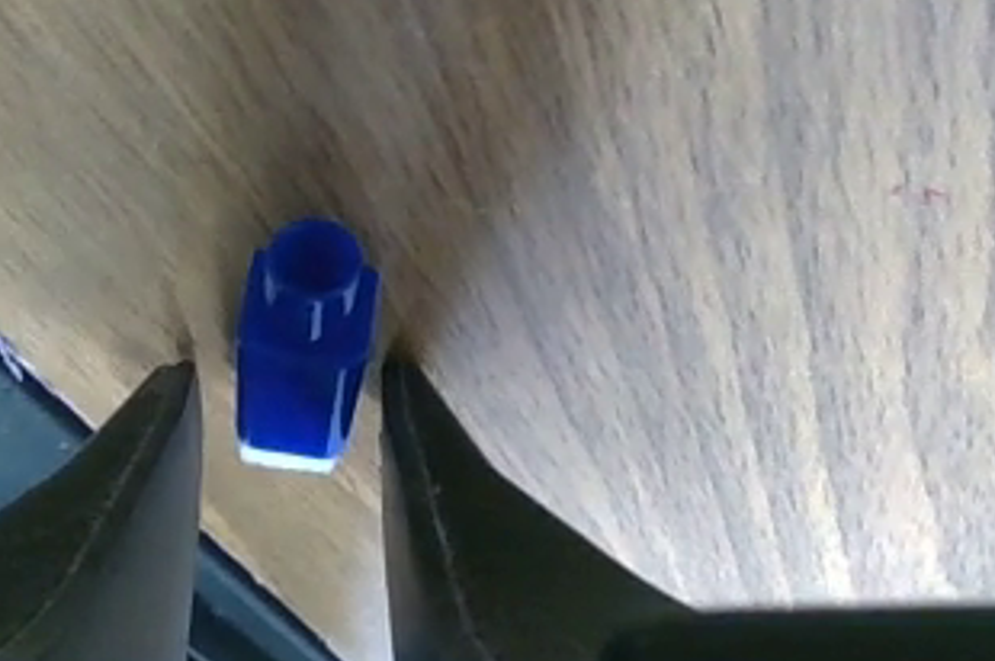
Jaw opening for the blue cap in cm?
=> 1.3 centimetres.
